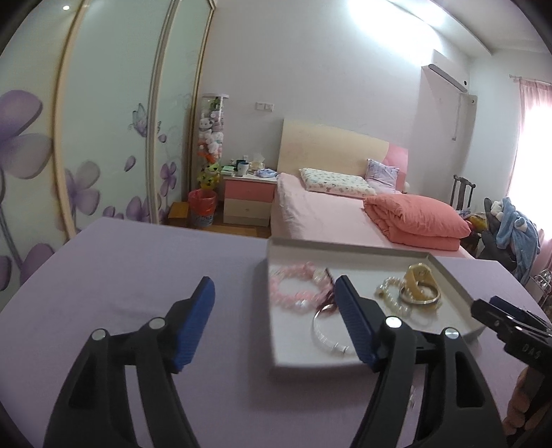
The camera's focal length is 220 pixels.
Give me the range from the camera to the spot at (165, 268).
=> 0.26 metres
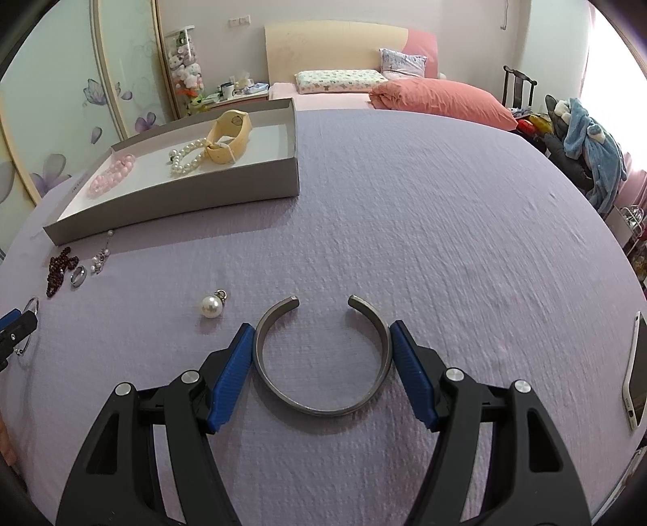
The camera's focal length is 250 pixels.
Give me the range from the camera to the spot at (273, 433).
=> 0.09 metres
